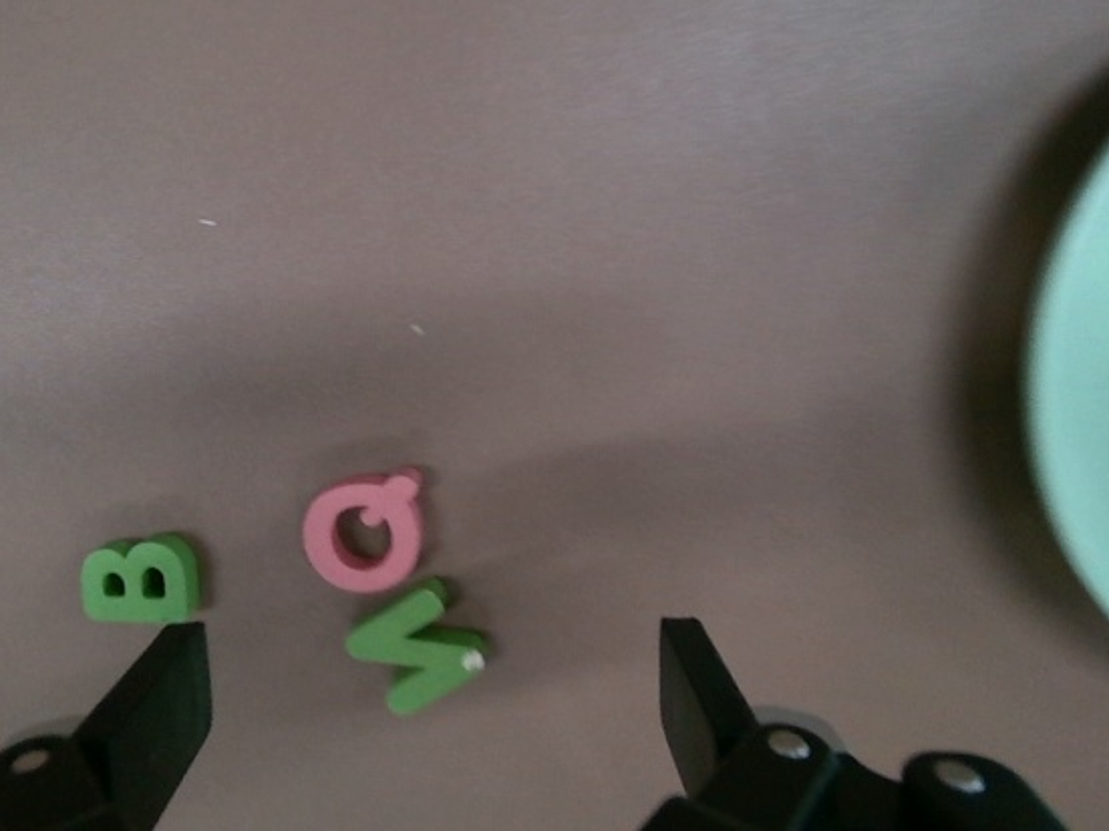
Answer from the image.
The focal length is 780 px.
Question: The pink letter would fall on which page of a book spread, left or right, if the image is printed as-is?
Answer: Left.

Question: Before grasping, the arm should get the pink letter into the image centre. Should the camera yaw right or left?
Answer: Left.

